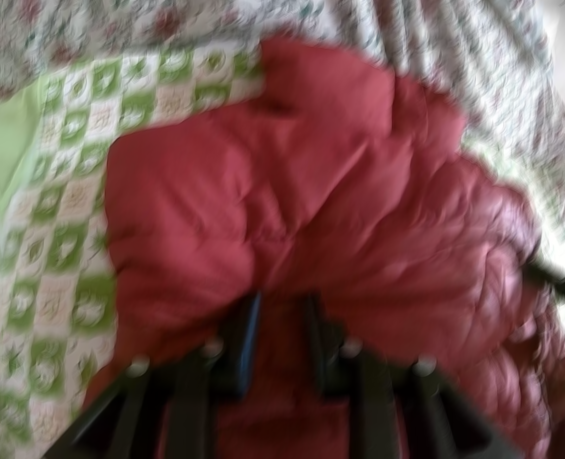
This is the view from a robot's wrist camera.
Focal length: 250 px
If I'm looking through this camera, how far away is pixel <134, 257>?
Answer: approximately 3.7 inches
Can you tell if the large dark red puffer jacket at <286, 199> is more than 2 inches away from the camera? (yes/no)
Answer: yes
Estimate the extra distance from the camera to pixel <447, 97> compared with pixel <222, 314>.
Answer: approximately 5.2 inches
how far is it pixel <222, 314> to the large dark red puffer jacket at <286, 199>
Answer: approximately 2.4 inches
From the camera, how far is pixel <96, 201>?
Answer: approximately 6.5 inches
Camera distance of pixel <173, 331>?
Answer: approximately 3.7 inches
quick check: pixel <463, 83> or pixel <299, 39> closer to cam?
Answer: pixel <299, 39>
